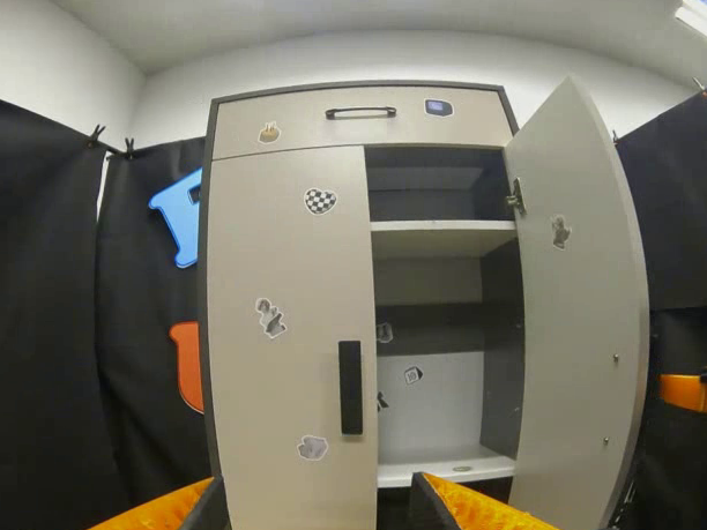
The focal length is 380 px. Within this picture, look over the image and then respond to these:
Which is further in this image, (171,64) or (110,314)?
(171,64)

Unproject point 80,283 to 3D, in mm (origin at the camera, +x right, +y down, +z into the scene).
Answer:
(-789, 27, 863)

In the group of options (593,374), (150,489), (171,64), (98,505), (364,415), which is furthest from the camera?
(171,64)

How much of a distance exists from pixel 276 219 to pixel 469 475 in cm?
53.5

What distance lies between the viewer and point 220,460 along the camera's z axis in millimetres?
465

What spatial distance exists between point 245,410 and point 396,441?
41.9cm

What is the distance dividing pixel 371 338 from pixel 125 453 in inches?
40.07

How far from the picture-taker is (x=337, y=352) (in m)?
0.497

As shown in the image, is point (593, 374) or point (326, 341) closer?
point (593, 374)

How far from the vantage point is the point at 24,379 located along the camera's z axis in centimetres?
59.8

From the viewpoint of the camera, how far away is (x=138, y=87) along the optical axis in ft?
5.199

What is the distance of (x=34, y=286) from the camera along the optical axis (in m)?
0.686

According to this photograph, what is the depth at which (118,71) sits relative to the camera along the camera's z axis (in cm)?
139.5

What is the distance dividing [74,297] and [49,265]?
14.0 centimetres

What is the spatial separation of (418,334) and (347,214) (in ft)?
1.254

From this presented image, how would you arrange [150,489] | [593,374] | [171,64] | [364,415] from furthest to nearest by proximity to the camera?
[171,64] → [150,489] → [364,415] → [593,374]

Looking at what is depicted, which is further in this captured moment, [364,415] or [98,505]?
[98,505]

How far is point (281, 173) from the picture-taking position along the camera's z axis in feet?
1.785

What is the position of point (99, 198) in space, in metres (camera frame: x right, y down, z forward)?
(-0.821, -0.290, 1.000)

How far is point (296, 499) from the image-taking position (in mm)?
457

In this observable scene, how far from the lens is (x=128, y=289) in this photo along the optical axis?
0.973 meters

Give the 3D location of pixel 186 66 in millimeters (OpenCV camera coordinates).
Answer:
(-870, -1304, 1625)

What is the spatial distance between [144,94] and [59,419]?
183.9cm
